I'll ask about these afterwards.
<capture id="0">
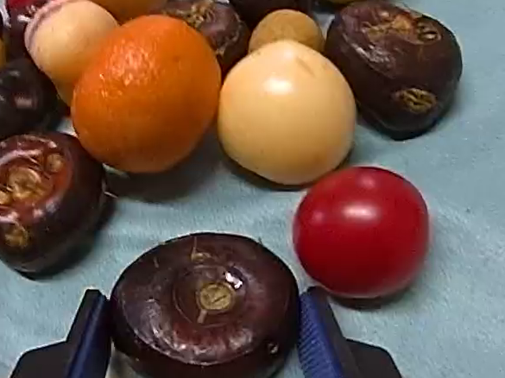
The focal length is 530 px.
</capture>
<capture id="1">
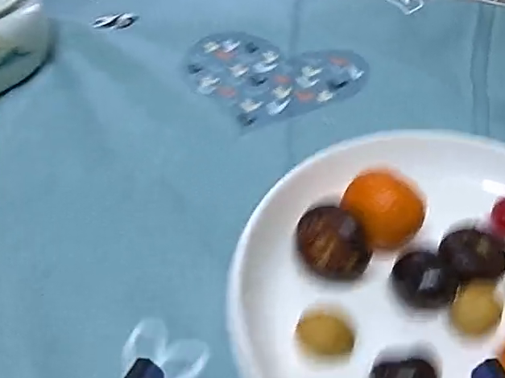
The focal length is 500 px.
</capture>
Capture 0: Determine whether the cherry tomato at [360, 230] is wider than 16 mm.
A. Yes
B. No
A.
